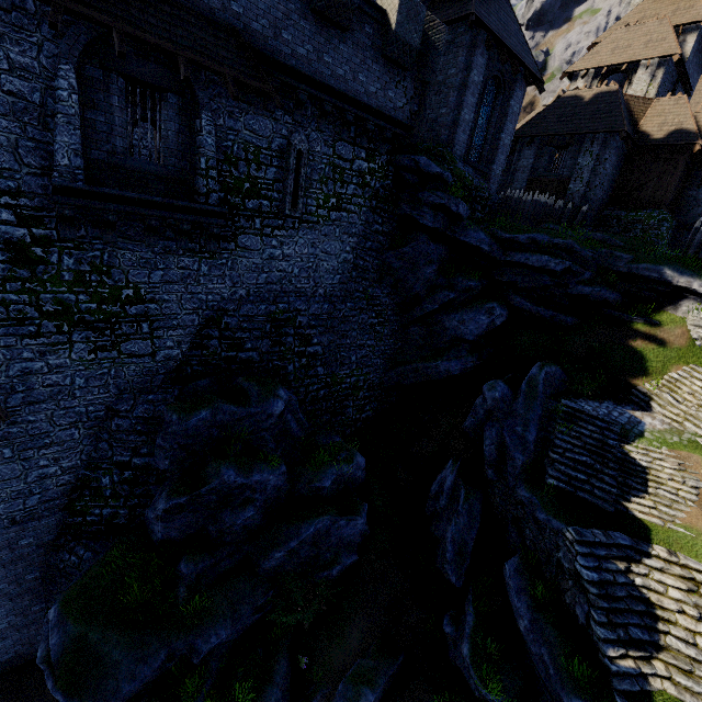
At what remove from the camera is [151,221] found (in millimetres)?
9773

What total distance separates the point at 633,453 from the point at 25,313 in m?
20.4

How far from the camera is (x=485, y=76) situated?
16.4 meters

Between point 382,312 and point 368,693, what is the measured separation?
1402 centimetres

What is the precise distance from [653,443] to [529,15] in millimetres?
100356

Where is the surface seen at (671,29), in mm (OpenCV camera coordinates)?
(21395, -21468, 23406)

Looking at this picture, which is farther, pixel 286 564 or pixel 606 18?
pixel 606 18

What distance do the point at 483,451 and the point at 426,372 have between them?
14.7ft

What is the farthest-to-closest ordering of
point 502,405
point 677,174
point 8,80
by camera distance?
point 677,174
point 502,405
point 8,80

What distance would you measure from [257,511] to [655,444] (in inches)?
584

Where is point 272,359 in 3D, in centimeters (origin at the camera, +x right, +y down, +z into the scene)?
(-311, 33, 1390)

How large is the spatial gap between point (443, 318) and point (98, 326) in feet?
46.6

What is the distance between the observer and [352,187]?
14.1 m

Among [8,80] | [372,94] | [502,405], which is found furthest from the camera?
[502,405]

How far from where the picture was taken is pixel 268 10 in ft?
32.0

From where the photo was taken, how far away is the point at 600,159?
70.5 feet

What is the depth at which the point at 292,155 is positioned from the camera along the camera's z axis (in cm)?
1191

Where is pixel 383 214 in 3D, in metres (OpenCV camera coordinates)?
(1.42, -6.00, 15.43)

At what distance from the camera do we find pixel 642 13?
87.0ft

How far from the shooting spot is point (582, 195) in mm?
22281

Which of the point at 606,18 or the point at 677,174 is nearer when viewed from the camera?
the point at 677,174

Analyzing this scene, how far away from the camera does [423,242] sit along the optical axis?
53.9 feet

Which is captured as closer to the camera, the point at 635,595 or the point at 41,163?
the point at 41,163
